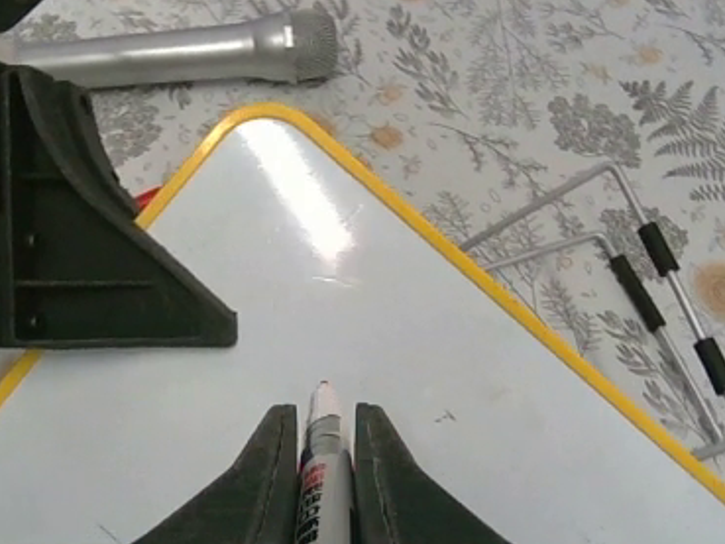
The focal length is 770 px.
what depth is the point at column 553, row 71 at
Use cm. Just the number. 56.8
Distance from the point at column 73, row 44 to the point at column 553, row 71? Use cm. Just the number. 33.4
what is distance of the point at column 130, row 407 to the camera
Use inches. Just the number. 11.3
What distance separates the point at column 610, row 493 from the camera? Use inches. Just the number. 11.0
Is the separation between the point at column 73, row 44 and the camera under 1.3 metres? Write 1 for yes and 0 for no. 1
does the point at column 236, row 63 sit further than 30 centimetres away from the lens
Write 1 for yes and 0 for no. 1
